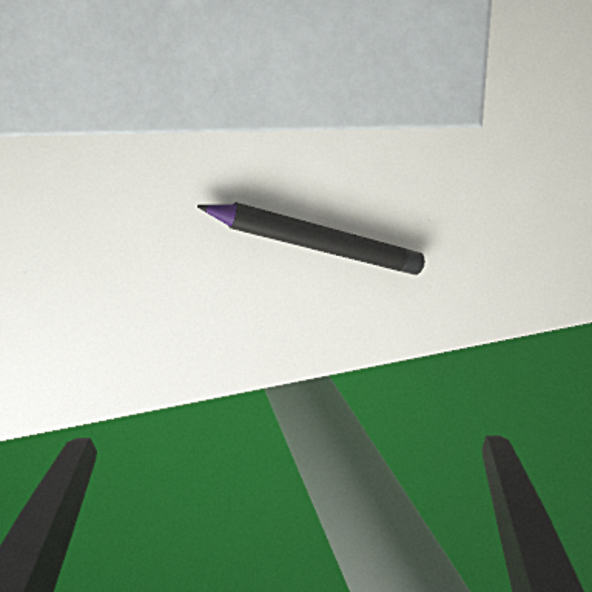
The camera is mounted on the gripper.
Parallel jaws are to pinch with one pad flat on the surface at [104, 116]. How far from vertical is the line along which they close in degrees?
25°.
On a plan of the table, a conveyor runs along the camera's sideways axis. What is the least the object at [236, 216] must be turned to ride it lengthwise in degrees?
18°.
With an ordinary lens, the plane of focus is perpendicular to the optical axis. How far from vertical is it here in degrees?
64°.
